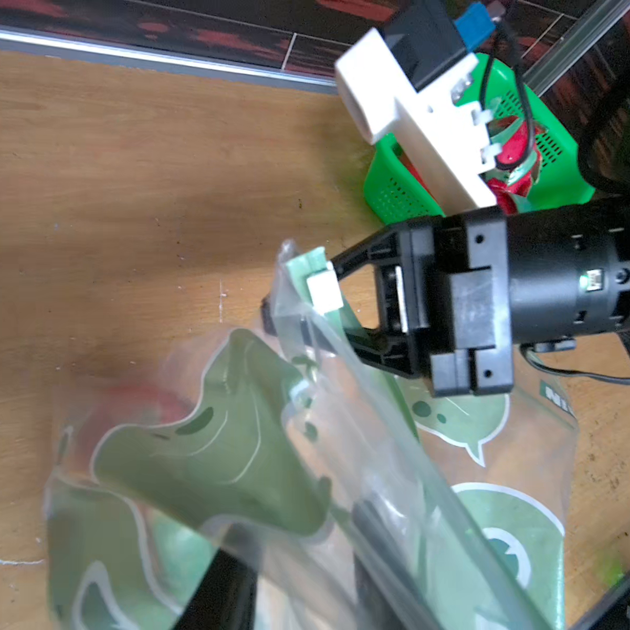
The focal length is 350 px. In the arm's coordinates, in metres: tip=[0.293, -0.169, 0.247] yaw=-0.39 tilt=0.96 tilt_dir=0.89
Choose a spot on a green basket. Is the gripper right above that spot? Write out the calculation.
Green basket: pixel (398, 198)
Where the gripper would land: (300, 518)
Offset right in the picture ≈ 0.192 m
Offset up in the picture ≈ 0.304 m
Picture right, in the arm's axes = (cos(yaw), sin(yaw)) = (cos(-0.39), sin(-0.39)) = (0.925, -0.380)
Picture up, in the arm's axes = (-sin(yaw), cos(yaw)) = (0.380, 0.925)
Move = offset right × picture right + offset up × picture up = 0.192 × (0.925, -0.380) + 0.304 × (0.380, 0.925) = (0.293, 0.208) m
New position = tip + move = (0.293, -0.169) + (0.293, 0.208) = (0.586, 0.039) m
Distance to move = √(0.293² + 0.208²) = 0.359 m
Lined up (within 0.02 m)? 0.359 ≥ 0.02, so no
